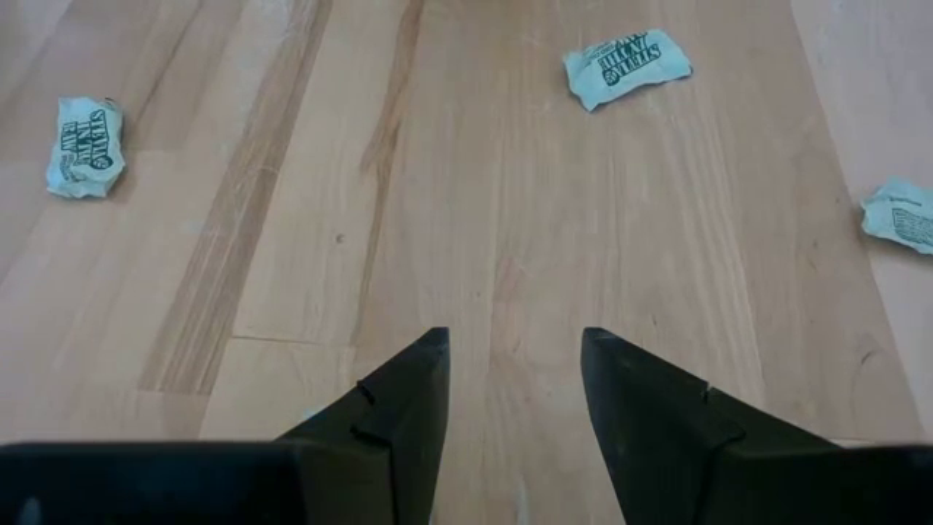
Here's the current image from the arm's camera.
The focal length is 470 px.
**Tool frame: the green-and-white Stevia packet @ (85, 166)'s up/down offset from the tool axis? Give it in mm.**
up by 26 mm

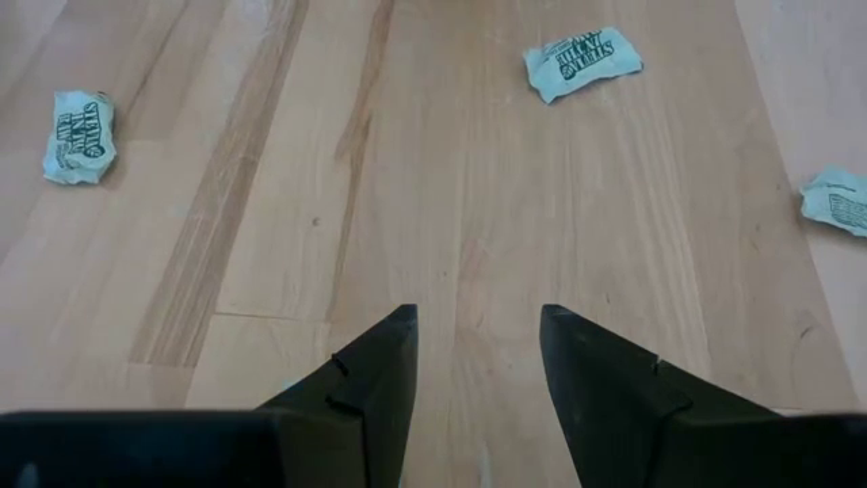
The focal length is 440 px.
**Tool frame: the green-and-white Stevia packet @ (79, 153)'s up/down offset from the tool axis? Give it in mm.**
up by 26 mm

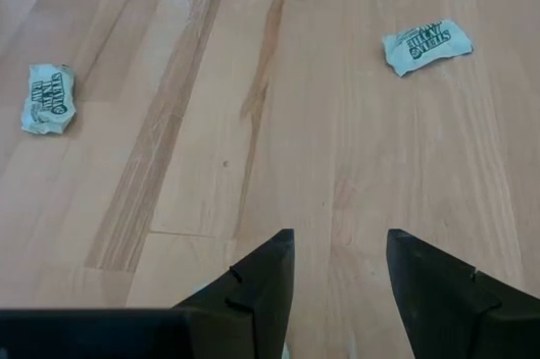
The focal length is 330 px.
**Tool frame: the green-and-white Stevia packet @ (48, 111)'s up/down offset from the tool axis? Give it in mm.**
up by 29 mm

